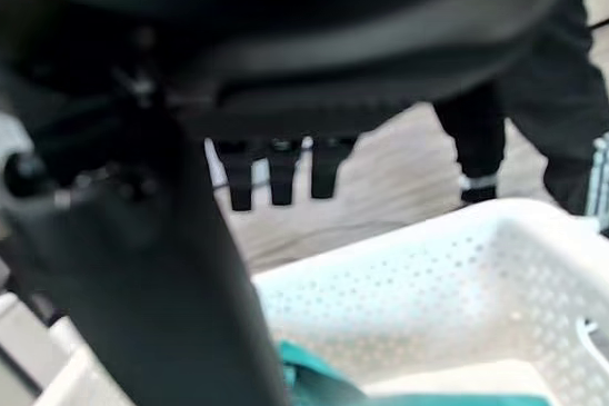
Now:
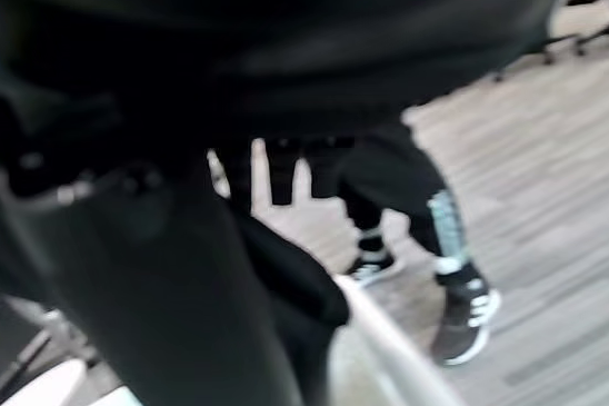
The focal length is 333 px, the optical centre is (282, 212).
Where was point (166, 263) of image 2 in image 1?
on the gripper
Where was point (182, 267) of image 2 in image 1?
on the gripper
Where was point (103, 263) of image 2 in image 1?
on the gripper
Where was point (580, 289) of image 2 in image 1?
out of view
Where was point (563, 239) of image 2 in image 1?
out of view
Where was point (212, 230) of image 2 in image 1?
on the gripper
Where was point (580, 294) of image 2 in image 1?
out of view
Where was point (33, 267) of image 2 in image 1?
on the gripper
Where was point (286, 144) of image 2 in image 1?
on the gripper
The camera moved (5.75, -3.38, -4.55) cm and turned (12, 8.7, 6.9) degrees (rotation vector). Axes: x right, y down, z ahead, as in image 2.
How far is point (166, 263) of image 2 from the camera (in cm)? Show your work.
Same point in image 1: it moves with the camera, so can't triangulate
Depth by eye ≈ 6.3 cm
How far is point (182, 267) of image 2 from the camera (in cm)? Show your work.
Same point in image 1: it moves with the camera, so can't triangulate
Depth by eye ≈ 6.5 cm
